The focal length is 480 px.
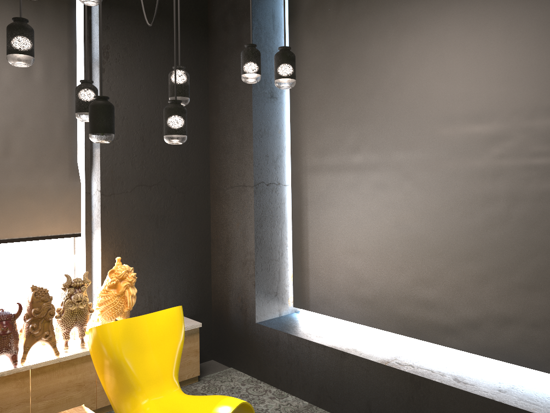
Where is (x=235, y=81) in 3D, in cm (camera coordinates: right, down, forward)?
(-37, -116, 444)

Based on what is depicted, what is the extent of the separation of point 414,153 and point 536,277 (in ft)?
3.80

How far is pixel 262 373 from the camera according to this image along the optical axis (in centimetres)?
433

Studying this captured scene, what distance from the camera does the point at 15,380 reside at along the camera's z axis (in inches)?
132

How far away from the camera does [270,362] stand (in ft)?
13.9

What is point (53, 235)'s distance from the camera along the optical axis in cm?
406

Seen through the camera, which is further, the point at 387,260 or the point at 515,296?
the point at 387,260

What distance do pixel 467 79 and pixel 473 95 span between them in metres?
0.12

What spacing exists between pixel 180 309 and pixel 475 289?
2.02 m

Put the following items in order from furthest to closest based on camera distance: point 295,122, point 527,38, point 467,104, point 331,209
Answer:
point 295,122 > point 331,209 > point 467,104 > point 527,38

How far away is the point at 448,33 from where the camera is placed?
331 cm

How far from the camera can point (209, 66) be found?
4.75m

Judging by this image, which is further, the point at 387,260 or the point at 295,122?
the point at 295,122

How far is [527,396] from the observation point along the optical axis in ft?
9.29

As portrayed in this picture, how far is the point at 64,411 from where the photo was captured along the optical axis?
125 inches

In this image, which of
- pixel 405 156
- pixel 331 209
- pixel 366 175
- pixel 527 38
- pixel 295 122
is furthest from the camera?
pixel 295 122

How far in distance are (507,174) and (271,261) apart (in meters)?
2.18

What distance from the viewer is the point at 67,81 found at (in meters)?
4.08

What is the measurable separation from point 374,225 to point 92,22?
295 cm

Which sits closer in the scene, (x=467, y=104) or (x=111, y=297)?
(x=467, y=104)

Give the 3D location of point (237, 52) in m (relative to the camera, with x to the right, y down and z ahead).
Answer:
(-0.34, -1.42, 4.40)

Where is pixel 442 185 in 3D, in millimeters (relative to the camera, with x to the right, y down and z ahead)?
(1183, -150, 3415)

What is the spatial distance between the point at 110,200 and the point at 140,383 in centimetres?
165
